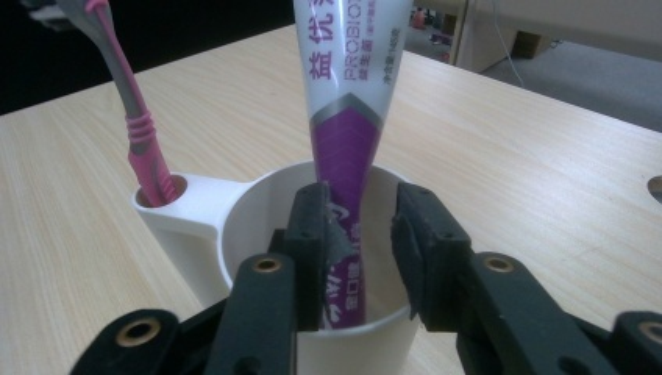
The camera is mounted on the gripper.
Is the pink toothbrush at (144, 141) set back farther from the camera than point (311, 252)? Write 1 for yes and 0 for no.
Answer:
1
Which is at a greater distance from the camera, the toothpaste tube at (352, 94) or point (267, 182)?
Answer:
point (267, 182)
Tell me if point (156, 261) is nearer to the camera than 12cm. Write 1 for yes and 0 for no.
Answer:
0
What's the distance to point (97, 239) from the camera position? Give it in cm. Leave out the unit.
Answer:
24.4
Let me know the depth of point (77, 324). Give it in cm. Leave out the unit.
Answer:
19.8
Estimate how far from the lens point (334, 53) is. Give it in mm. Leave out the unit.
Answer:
100
